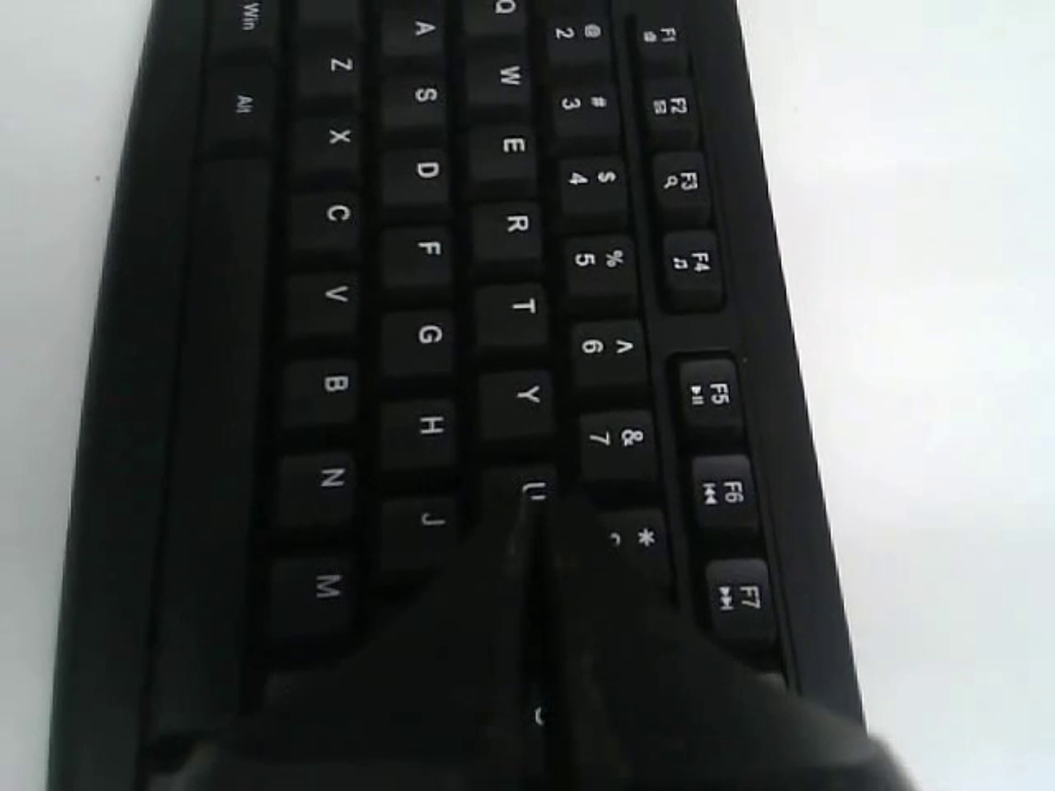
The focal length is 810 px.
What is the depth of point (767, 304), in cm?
16.9
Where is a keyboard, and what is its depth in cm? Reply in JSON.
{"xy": [445, 262], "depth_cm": 17.0}
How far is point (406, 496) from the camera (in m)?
0.154
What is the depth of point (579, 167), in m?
0.176
